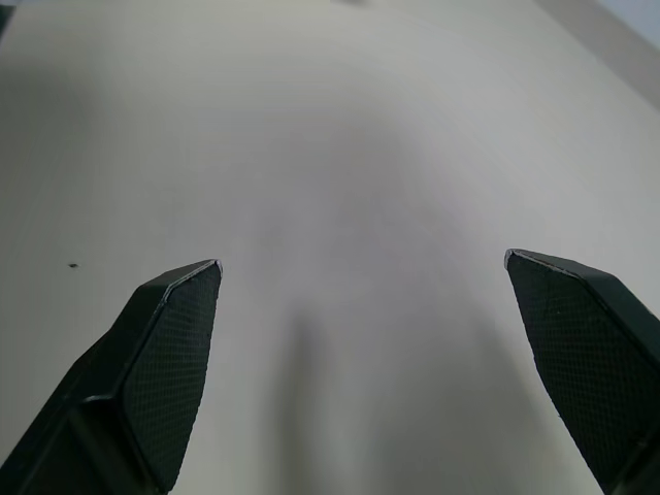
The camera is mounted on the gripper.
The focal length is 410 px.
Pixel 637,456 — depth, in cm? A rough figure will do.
Close to 6 cm.
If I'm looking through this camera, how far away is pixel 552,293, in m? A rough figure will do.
Pixel 552,293 sits about 0.08 m away.
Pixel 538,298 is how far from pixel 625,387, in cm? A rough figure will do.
Roughly 3 cm in a straight line.
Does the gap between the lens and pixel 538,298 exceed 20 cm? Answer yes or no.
no
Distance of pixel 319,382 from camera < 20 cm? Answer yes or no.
yes
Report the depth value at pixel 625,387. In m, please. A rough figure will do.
Approximately 0.06 m.
